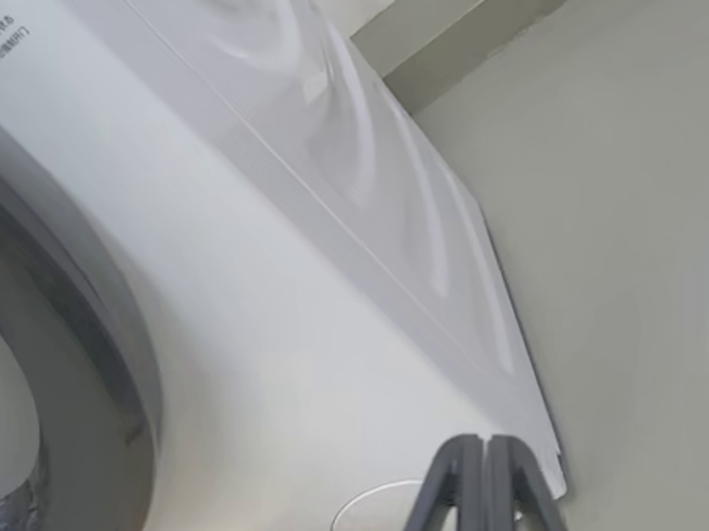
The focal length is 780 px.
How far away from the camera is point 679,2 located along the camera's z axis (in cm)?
82.5

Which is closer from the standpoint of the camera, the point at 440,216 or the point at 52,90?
the point at 52,90

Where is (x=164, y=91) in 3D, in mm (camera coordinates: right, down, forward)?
(-79, -74, 349)

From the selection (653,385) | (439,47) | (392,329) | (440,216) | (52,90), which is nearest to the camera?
(52,90)

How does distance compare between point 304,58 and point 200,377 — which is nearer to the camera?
point 200,377

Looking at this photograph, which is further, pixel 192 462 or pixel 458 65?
pixel 458 65

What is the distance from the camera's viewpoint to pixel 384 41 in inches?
40.85

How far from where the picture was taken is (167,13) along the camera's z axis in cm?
40.1

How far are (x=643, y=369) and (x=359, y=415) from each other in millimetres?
233

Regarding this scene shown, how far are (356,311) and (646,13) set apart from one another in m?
0.632

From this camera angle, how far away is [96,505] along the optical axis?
42.5 centimetres

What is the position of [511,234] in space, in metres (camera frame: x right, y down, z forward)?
(0.158, -0.032, 0.760)

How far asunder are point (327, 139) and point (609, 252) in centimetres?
29.1

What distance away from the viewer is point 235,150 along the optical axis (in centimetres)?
37.4

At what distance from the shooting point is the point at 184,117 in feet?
1.163

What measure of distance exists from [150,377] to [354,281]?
0.375 ft

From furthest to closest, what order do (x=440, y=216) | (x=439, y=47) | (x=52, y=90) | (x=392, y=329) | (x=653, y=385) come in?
(x=439, y=47)
(x=440, y=216)
(x=653, y=385)
(x=392, y=329)
(x=52, y=90)

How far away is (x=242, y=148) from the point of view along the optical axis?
38.2cm

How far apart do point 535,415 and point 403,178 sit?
20.6cm

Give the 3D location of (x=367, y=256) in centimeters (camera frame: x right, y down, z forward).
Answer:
(0.9, -0.5, 43.9)

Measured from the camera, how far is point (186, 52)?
0.391 m

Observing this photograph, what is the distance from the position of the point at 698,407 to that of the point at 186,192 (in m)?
0.360

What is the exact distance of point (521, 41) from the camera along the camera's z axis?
1007 millimetres
